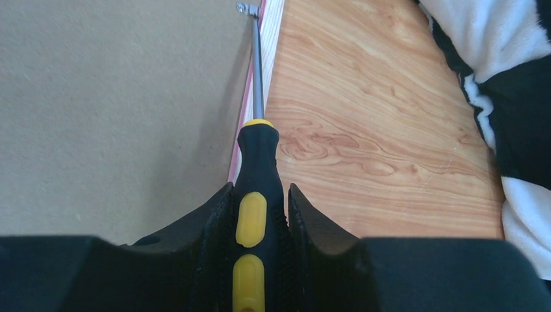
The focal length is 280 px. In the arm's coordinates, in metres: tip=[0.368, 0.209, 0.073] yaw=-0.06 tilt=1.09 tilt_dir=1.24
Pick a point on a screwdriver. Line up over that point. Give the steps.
Screwdriver: at (258, 163)
Where the gripper would land: (235, 192)
Gap right in the image ≈ -0.011 m (measured in the arm's xy plane; from this camera angle, the point appears right of the landing spot)
Gap up in the image ≈ 0.012 m
Image right, in the arm's axes = (cos(yaw), sin(yaw)) = (cos(-0.06), sin(-0.06)) = (0.998, -0.060)
Image up, in the arm's axes = (-sin(yaw), cos(yaw)) = (0.060, 0.998)
Move = gap right · image right + gap up · image up = -0.011 · (0.998, -0.060) + 0.012 · (0.060, 0.998) = (-0.010, 0.013) m
Target = tip + move = (0.368, 0.209) + (-0.010, 0.013) = (0.358, 0.222) m
Distance to move = √((-0.010)² + 0.013²) = 0.016 m
Lined up before moving (within 0.02 m)? 0.016 < 0.02, so yes
